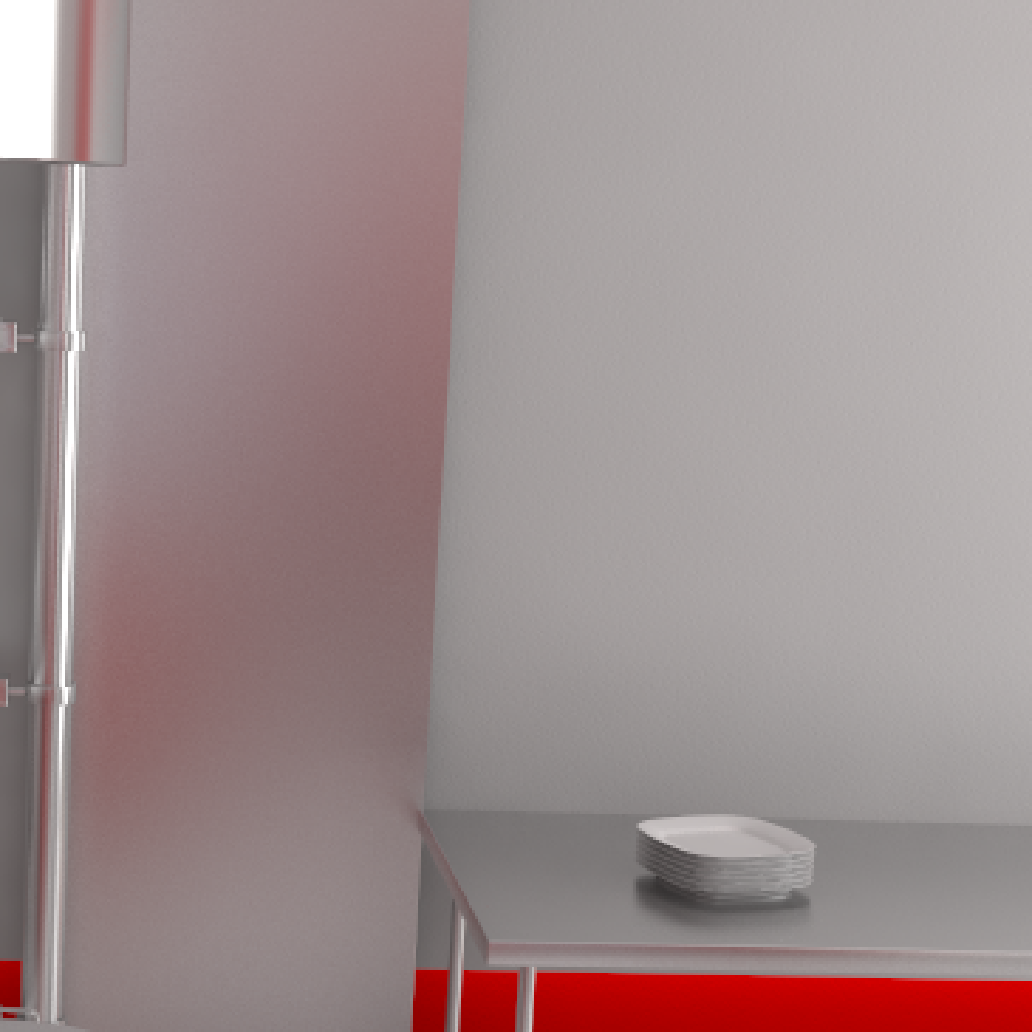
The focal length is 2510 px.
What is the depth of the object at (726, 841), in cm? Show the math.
Edge pixels: (640, 841), (814, 843)
True span ≈ 25.2 cm
Apparent span = √((814 − 640)² + (843 − 841)²) = 174 px
Depth = focal length × true span ÷ apparent span = 2510 × 25.2 ÷ 174 = 363.5 cm
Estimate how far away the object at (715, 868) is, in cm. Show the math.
Edge pixels: (640, 866), (812, 862)
True span ≈ 25.1 cm
Apparent span = √((812 − 640)² + (866 − 862)²) = 172 px
Depth = focal length × true span ÷ apparent span = 2510 × 25.1 ÷ 172 = 366.3 cm
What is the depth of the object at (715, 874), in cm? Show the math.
Edge pixels: (645, 869), (813, 869)
True span ≈ 24.4 cm
Apparent span = 813 − 645 = 168 px
Depth = focal length × true span ÷ apparent span = 2510 × 24.4 ÷ 168 = 364.5 cm
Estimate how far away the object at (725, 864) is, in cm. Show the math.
Edge pixels: (640, 866), (812, 864)
True span ≈ 25.1 cm
Apparent span = √((812 − 640)² + (866 − 864)²) = 172 px
Depth = focal length × true span ÷ apparent span = 2510 × 25.1 ÷ 172 = 366.3 cm
